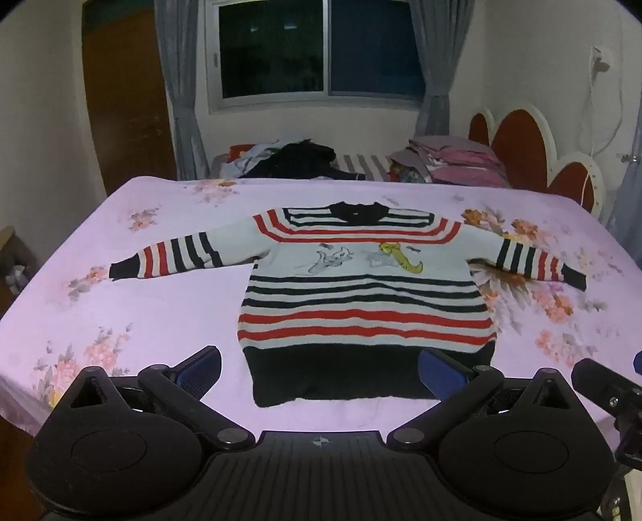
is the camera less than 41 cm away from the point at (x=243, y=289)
nope

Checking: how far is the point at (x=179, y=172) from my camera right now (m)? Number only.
2.013

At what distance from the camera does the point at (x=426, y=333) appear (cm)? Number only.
43.1

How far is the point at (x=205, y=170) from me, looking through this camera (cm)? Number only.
209.6

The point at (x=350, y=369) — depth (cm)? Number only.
38.8

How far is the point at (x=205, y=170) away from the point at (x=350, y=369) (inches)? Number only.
85.4

